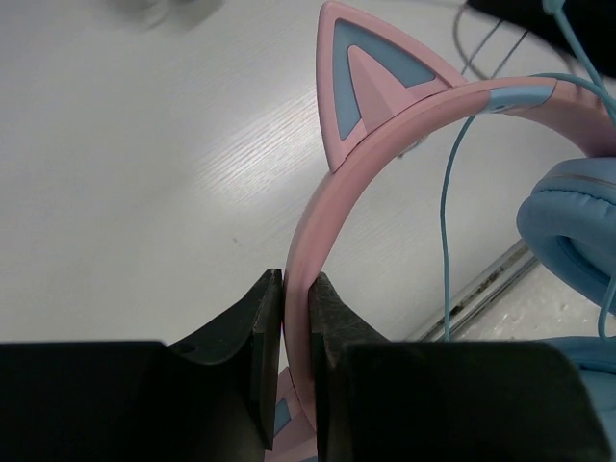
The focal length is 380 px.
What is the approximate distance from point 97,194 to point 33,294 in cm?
11.2

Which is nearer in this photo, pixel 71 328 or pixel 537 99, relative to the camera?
pixel 537 99

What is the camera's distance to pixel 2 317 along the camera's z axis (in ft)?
1.154

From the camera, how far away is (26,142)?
37.4 cm

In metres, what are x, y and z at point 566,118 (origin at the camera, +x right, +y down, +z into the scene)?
(0.089, -0.041, 0.130)

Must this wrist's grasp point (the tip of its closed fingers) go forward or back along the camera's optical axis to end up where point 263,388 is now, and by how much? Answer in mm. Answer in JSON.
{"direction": "back", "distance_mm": 60}

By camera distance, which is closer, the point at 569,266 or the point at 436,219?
the point at 569,266

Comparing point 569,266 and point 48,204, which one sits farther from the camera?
point 48,204

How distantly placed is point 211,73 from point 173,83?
4.1cm

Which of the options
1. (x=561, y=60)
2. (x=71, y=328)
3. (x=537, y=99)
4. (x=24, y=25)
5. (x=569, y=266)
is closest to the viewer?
(x=537, y=99)

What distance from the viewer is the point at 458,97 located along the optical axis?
0.388 ft

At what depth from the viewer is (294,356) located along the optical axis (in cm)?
12.4

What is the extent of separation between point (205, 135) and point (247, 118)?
0.048 m

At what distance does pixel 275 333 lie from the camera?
0.378ft

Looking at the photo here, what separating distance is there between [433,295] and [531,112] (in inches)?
11.89

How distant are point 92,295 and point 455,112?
369 mm

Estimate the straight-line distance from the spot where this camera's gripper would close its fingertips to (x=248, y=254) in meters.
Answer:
0.245

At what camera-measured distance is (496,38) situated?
1.492 feet

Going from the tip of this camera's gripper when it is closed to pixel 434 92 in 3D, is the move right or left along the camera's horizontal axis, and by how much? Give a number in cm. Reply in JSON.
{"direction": "right", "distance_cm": 4.6}

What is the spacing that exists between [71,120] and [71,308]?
0.190 meters

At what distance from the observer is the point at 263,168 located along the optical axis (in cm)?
40.0

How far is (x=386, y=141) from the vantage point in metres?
0.118

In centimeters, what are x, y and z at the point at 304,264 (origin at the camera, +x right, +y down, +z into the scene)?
(-0.2, 0.9, 12.3)

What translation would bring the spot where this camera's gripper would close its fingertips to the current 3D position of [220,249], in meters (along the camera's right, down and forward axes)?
(-0.086, -0.003, 0.235)

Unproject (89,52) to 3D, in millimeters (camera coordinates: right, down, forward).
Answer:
(-234, -194, 393)

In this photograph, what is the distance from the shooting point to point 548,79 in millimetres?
123

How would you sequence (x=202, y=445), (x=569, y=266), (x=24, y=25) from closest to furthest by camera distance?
(x=202, y=445), (x=569, y=266), (x=24, y=25)
